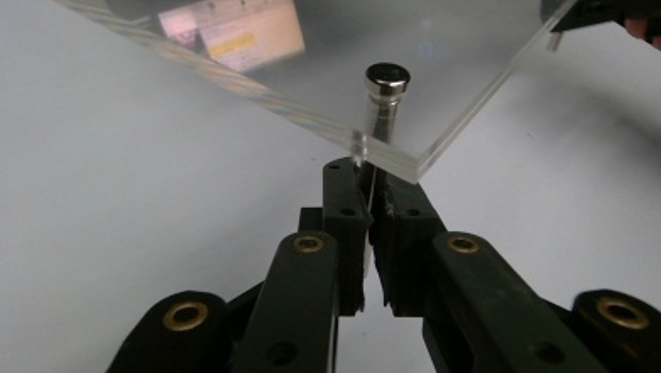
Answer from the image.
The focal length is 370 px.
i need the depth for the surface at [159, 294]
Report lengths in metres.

It's about 0.126m away.

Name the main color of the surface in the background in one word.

Gray

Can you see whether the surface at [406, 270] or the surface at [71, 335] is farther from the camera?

It's the surface at [71, 335].

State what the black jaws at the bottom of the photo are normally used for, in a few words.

Gripping and holding objects

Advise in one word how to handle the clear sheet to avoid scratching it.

Gently

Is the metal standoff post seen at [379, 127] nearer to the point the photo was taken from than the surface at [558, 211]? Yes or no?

yes

